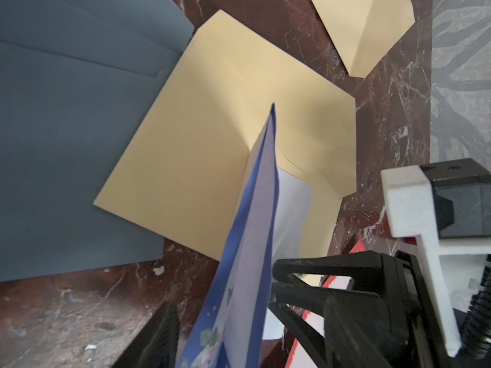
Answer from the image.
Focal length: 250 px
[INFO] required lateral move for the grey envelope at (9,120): left
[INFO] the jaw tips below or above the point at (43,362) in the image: above
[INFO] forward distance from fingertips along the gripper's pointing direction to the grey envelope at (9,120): 33mm
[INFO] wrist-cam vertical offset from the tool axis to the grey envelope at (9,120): up 60mm
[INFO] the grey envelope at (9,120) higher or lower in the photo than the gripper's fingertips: higher
